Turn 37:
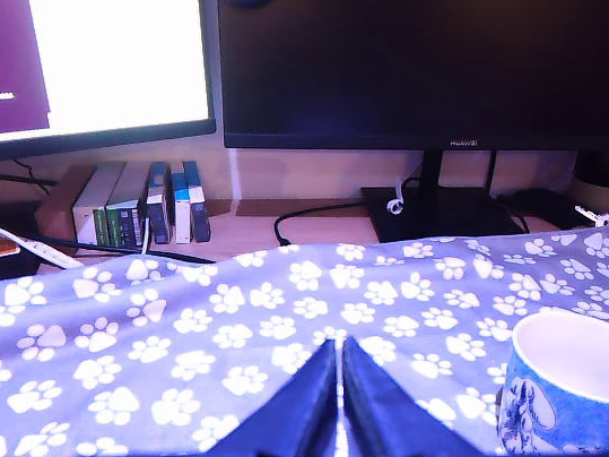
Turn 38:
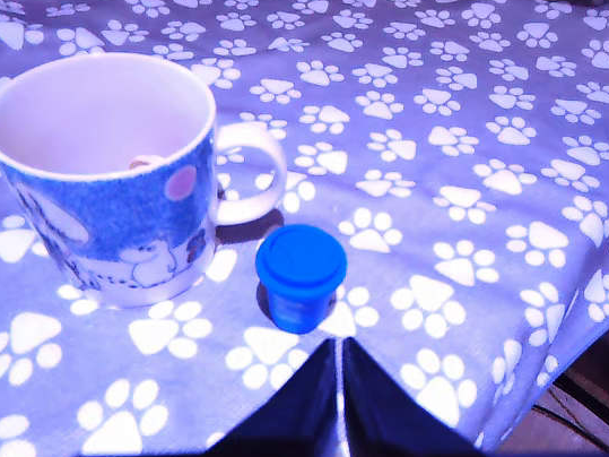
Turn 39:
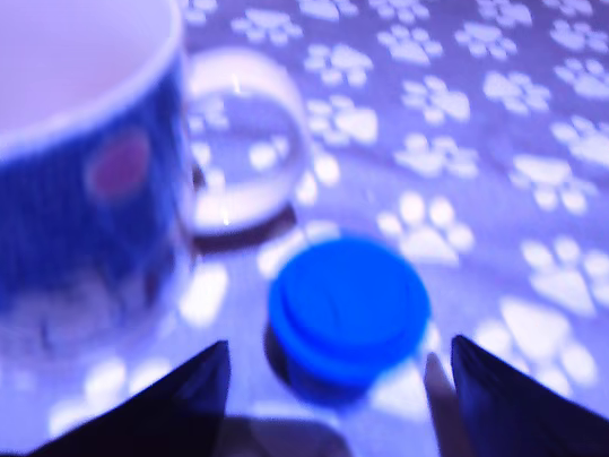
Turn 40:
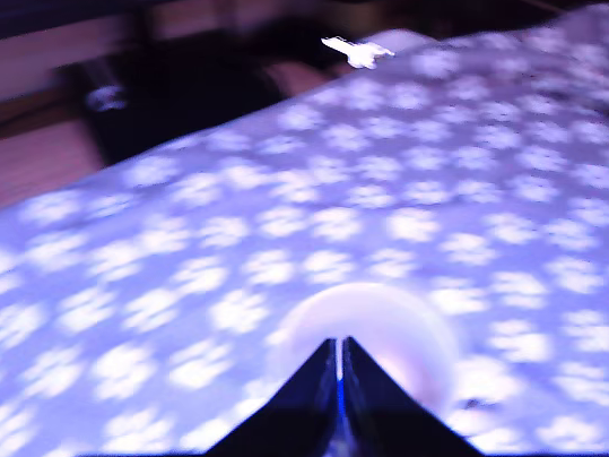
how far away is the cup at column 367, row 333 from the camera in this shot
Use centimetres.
About 26.9 centimeters from the camera.

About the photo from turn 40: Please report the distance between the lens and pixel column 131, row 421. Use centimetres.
Somewhere near 28.4 centimeters.

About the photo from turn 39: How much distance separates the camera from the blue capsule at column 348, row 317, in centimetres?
Estimated at 10.7 centimeters.

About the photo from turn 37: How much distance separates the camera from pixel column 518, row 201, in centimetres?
About 70.2 centimeters.

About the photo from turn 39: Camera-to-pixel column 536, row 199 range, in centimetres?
Close to 19.3 centimeters.

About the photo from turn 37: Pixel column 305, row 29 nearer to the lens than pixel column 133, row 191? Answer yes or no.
yes

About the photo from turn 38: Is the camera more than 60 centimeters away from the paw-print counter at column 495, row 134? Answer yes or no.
no

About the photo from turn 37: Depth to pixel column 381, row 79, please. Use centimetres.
55.3 centimeters, roughly.

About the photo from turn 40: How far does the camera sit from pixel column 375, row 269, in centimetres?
35.7 centimeters, roughly.

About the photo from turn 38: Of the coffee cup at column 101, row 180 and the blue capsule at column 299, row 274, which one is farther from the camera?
The blue capsule is further away.

